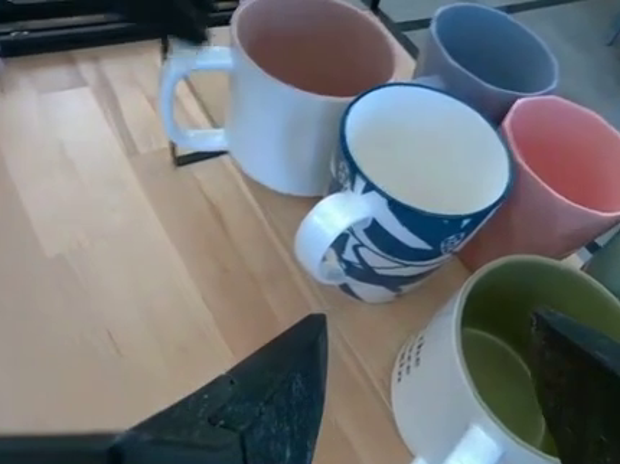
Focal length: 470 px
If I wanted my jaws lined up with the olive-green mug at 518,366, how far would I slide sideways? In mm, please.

right 71 mm

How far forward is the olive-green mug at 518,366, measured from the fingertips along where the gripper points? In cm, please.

14.1 cm

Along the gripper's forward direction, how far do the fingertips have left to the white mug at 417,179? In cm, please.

10.6 cm

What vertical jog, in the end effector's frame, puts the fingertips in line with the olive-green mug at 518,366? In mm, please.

down 101 mm

